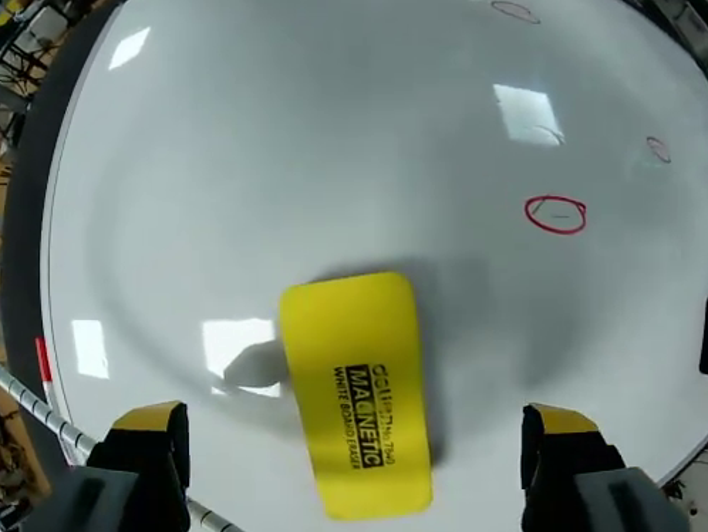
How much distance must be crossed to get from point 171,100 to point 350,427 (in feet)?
0.670

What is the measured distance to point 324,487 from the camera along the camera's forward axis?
0.331ft

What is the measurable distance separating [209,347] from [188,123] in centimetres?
12.5

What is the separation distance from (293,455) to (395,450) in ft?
0.195

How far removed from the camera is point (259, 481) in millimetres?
127

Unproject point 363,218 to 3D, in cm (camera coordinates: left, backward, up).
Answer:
(-0.4, -13.3, 2.1)

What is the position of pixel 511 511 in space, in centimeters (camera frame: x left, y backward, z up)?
(-9.9, -12.0, -15.1)

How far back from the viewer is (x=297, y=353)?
0.103m

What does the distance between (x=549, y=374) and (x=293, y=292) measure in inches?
5.29

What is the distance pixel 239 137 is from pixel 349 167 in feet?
0.198

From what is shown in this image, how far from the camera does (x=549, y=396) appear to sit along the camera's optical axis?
125mm

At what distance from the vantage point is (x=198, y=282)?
0.134 meters

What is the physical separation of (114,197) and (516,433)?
270 millimetres

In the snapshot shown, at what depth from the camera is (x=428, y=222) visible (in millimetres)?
132

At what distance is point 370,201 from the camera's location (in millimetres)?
133

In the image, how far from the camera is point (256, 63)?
140 millimetres

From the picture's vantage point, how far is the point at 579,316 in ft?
0.416

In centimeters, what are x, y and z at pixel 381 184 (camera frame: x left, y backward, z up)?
(-1.3, -13.3, 3.7)
